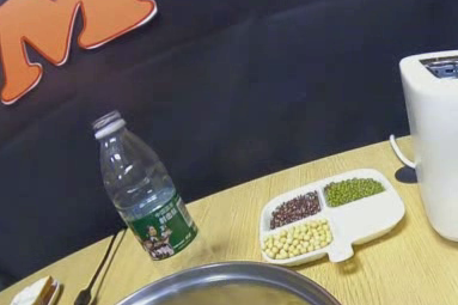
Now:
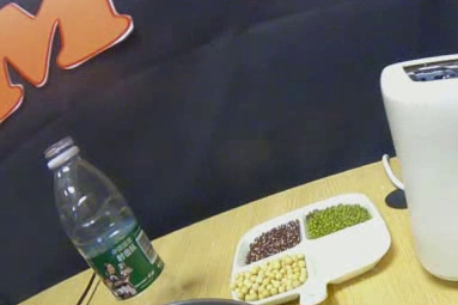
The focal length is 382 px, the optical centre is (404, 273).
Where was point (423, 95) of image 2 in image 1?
[438, 86]
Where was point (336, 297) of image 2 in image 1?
[359, 255]
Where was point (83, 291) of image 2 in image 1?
[100, 260]
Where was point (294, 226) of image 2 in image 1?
[313, 196]
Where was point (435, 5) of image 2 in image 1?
[442, 0]
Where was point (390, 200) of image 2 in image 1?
[399, 175]
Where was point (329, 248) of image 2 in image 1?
[349, 214]
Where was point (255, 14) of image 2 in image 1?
[272, 3]
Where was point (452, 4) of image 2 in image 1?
[457, 0]
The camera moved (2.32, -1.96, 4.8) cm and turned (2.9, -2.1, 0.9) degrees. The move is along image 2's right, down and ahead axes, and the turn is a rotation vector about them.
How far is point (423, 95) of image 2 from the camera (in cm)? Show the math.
Match in image 1: (438, 86)
Lens distortion: too large to triangulate
Estimated depth ~ 18.2 cm
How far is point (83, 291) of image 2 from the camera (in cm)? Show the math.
Match in image 1: (100, 260)
Lens distortion: too large to triangulate
Estimated depth ~ 41.1 cm
